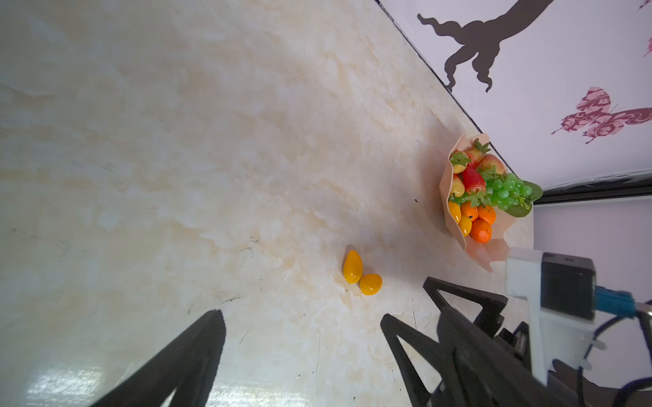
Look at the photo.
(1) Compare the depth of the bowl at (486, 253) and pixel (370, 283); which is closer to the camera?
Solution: pixel (370, 283)
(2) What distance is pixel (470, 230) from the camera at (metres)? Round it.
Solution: 0.42 metres
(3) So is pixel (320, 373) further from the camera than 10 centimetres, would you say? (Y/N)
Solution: Y
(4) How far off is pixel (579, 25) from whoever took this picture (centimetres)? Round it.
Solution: 42 centimetres
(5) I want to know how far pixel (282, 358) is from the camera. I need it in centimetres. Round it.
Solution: 25 centimetres
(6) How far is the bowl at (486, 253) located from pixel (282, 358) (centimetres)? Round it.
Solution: 42 centimetres
